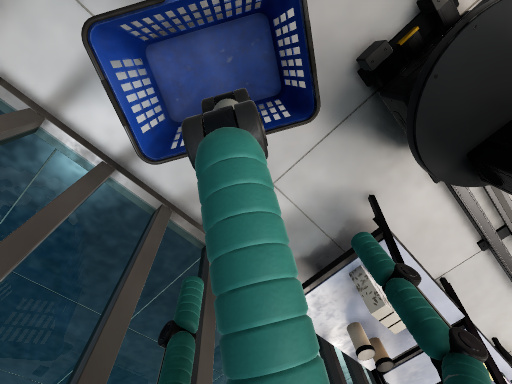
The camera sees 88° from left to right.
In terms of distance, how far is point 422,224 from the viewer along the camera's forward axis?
1062 millimetres

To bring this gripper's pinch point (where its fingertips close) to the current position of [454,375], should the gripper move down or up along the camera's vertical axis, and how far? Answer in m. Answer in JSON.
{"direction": "down", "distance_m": 0.052}

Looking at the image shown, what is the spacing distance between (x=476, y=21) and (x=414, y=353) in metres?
1.224

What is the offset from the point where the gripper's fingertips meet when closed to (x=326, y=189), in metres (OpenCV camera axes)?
(0.248, -0.028, 0.778)

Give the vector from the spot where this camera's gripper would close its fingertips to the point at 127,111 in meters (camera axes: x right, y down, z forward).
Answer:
(-0.285, -0.194, 0.401)

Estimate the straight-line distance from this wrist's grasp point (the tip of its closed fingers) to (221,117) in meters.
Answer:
0.122

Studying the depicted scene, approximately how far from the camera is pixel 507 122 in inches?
24.67

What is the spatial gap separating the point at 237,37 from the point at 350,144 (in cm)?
47.8

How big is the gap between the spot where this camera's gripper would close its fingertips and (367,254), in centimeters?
6.9

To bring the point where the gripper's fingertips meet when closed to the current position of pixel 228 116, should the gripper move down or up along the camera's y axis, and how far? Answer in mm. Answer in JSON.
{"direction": "up", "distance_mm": 36}

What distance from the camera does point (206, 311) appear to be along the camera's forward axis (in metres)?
0.699

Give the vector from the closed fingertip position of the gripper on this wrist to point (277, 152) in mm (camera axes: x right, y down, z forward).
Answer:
(65, -149, 700)

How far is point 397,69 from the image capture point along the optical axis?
790mm

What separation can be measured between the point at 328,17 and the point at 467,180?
0.567 m

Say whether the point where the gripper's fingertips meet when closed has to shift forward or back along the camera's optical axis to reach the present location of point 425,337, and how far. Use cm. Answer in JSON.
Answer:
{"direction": "back", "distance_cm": 5.6}

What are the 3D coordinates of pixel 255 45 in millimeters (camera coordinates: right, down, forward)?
(-1, -402, 727)

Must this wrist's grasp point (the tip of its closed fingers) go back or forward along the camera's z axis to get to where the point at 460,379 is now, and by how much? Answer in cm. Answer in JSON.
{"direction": "back", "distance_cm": 7.5}

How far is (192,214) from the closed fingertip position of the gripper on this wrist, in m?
0.814

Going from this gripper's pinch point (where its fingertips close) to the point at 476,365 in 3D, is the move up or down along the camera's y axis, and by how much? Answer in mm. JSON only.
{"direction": "down", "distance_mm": 49}

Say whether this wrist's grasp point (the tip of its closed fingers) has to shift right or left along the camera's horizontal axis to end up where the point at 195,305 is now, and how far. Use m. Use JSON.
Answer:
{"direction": "left", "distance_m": 0.044}
